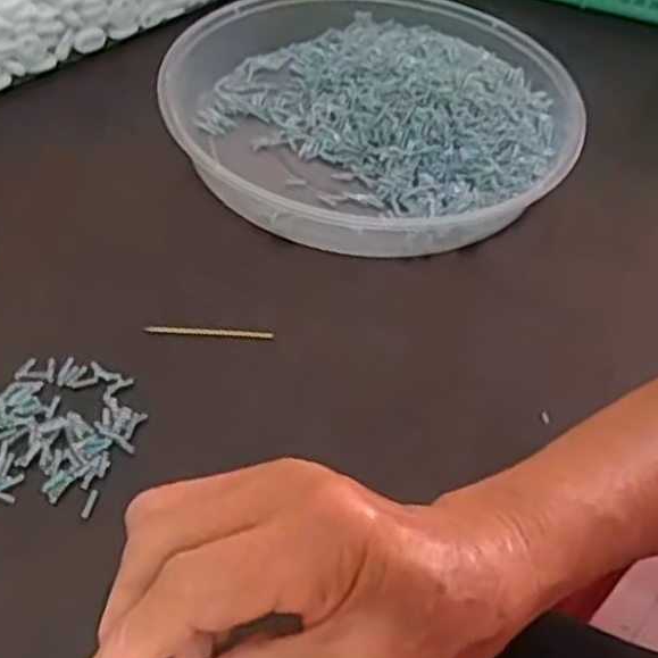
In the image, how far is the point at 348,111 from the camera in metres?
0.522

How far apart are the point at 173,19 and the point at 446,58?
20.2 cm

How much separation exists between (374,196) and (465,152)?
5.7 cm

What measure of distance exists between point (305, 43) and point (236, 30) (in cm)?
4.8

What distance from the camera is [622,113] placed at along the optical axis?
745 mm

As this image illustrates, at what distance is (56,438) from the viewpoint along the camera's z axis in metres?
0.363

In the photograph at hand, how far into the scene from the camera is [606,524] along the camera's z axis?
281 mm

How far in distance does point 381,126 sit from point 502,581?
31.8 centimetres

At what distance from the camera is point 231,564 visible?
0.223 metres

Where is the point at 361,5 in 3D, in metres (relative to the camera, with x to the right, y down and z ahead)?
(0.021, -0.211, 0.579)

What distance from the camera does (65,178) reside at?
1.620 feet

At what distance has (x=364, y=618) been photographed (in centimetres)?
22.8

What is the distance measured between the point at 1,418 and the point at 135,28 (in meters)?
0.319

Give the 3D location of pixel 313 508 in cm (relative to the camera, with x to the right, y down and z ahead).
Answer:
(-0.4, 4.7, 22.5)

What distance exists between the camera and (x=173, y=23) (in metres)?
0.609

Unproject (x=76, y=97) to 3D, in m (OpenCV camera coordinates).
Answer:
(-0.159, -0.145, 0.550)

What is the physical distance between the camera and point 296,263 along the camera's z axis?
450 mm
